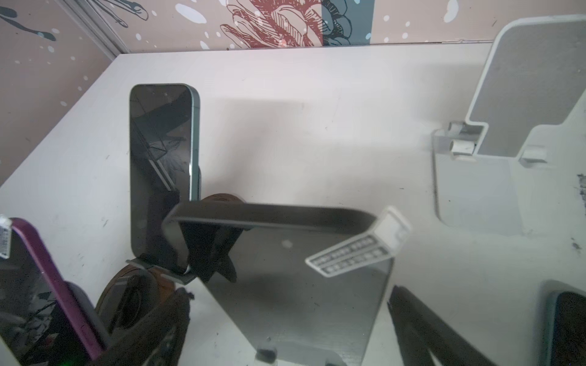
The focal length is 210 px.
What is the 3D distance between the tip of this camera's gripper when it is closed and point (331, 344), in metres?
0.037

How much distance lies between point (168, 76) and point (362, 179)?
1.438 feet

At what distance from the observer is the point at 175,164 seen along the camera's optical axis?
166mm

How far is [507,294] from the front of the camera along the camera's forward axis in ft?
0.559

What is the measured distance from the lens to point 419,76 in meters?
0.296

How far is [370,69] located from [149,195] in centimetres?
33.4

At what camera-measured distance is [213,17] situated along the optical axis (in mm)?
426

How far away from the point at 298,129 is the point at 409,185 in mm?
156

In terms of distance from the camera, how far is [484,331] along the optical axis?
6.38 inches

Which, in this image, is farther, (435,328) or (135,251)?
(135,251)

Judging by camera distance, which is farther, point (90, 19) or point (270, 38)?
point (90, 19)

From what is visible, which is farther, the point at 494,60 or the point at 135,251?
the point at 135,251

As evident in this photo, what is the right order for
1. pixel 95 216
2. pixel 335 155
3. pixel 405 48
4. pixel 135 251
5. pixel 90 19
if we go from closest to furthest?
pixel 135 251 < pixel 335 155 < pixel 95 216 < pixel 405 48 < pixel 90 19

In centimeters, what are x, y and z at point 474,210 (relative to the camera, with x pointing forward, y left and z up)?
(20.2, -17.9, -2.8)

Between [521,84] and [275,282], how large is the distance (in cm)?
21.6

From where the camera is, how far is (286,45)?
427 millimetres

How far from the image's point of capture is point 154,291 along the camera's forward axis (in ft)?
0.731

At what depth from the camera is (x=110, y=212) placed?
0.970ft

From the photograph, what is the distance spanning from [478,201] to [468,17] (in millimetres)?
288

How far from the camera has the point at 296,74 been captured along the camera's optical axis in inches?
13.81

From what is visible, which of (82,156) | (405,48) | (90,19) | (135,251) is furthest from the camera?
(90,19)

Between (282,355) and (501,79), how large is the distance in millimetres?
245

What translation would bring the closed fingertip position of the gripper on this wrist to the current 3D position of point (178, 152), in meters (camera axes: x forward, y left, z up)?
(0.069, 0.089, 0.070)

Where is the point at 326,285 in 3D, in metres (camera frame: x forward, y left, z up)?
(0.066, -0.011, -0.032)

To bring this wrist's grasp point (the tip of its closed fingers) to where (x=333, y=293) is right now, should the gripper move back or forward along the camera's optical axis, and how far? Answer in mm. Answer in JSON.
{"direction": "back", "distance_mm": 25}

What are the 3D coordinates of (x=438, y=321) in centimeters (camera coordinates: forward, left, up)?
(7.0, -5.0, -4.5)

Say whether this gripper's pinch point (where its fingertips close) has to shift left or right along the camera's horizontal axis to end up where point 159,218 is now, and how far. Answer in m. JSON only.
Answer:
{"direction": "left", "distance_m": 0.114}
